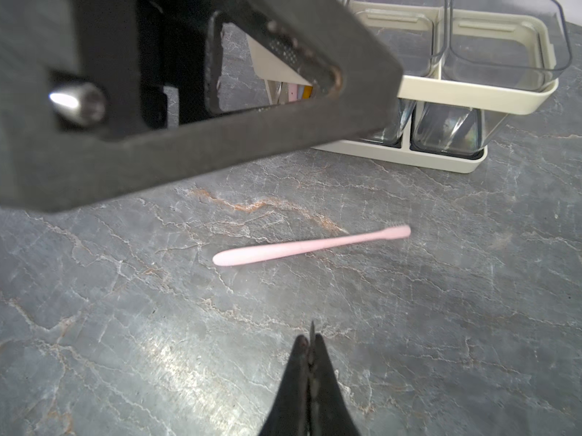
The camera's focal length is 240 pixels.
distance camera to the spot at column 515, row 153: 25 centimetres
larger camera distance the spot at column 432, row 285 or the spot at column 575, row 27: the spot at column 575, row 27
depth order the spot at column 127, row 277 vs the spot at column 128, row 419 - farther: the spot at column 127, row 277
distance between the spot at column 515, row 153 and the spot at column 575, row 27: 23 centimetres
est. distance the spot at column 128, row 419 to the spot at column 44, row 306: 13 centimetres
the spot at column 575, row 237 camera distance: 21 centimetres
